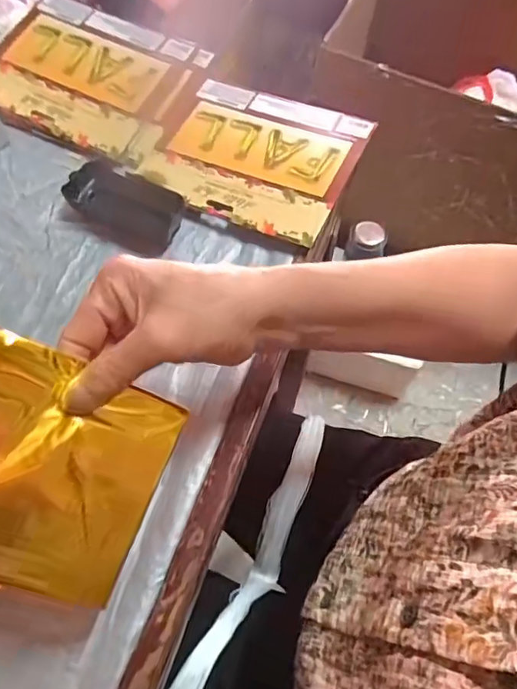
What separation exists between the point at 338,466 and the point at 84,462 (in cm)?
38.0

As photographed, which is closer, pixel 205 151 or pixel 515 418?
pixel 515 418

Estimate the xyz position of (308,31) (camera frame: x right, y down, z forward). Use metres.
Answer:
(0.134, -0.829, 1.387)

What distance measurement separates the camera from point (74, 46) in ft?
1.841

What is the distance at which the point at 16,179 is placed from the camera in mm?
515

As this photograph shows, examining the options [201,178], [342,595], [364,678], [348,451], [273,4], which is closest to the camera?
[364,678]

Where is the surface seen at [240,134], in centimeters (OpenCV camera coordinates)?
(-1.8, -20.7, 51.8)

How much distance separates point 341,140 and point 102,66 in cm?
26.4

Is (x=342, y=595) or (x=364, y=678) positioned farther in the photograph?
(x=342, y=595)

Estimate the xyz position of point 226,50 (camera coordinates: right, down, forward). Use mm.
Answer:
(-84, -784, 1399)

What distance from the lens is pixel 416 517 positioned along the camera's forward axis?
31.4 cm

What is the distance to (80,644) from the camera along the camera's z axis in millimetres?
341

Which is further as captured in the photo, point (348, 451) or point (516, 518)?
point (348, 451)

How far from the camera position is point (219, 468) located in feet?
1.244

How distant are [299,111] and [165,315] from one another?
0.344m

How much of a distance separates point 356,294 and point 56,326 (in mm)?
270

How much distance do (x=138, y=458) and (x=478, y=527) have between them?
0.609ft

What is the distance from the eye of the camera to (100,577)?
0.288m

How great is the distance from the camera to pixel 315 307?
31.4cm

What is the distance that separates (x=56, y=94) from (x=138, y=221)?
17.8 cm

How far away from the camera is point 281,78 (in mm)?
1500

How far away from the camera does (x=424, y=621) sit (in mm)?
248

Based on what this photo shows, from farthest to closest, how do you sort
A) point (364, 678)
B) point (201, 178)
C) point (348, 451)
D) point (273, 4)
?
point (273, 4), point (348, 451), point (201, 178), point (364, 678)
